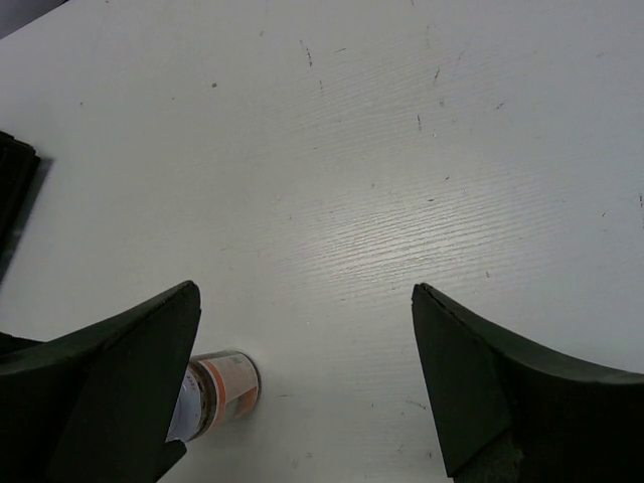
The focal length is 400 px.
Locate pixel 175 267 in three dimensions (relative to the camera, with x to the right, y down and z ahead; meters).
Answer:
(-0.152, 0.020, 0.407)

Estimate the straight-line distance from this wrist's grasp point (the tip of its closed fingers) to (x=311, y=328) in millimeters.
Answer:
201

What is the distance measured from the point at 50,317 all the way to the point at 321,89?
41.1cm

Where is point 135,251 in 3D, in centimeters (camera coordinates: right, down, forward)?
(-20.6, 0.4, 43.1)

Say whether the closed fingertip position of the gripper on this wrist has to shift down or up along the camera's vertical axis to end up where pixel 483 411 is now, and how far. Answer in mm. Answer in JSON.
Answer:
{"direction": "down", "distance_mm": 19}

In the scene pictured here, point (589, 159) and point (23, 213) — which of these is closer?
point (589, 159)

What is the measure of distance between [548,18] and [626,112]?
0.318 feet

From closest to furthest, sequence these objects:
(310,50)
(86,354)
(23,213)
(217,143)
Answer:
(86,354)
(310,50)
(217,143)
(23,213)

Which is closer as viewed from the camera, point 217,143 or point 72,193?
point 217,143

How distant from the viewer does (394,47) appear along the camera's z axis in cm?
35.2

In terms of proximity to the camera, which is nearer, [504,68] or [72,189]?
[504,68]

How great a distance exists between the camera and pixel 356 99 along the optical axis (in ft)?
1.177

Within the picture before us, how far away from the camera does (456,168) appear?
0.317m

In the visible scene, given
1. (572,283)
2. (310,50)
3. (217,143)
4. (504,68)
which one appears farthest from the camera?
(217,143)

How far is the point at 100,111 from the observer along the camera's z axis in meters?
0.485

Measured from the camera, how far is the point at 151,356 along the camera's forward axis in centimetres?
10.7

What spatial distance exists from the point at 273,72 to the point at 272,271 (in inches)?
7.91

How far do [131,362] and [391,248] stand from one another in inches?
10.07

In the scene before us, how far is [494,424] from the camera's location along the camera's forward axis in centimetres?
8.0

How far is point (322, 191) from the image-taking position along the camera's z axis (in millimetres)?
358

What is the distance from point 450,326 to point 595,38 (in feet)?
1.018

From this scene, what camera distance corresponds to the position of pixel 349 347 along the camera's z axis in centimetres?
32.8

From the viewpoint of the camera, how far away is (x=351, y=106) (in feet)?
1.179

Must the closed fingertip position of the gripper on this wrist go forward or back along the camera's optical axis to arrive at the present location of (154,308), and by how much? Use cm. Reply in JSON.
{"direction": "back", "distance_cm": 3.9}

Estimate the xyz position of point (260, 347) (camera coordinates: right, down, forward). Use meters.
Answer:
(-0.057, 0.091, 0.359)

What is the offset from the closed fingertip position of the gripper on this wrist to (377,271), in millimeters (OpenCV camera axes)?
(52, 3, 179)

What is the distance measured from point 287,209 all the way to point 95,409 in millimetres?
297
